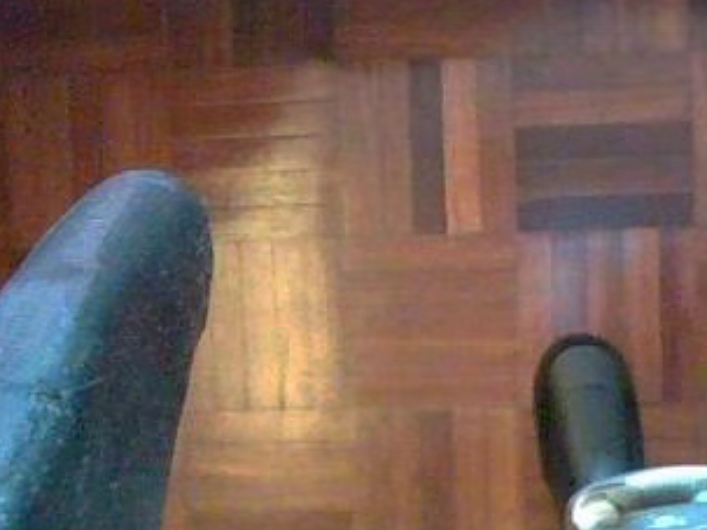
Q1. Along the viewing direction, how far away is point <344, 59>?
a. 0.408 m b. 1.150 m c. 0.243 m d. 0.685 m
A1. d

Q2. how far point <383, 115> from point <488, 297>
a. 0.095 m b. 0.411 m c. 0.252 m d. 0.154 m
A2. d

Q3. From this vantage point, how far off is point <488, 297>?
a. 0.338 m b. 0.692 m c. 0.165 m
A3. b

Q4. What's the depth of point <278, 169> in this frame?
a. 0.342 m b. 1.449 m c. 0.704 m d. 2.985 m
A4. c

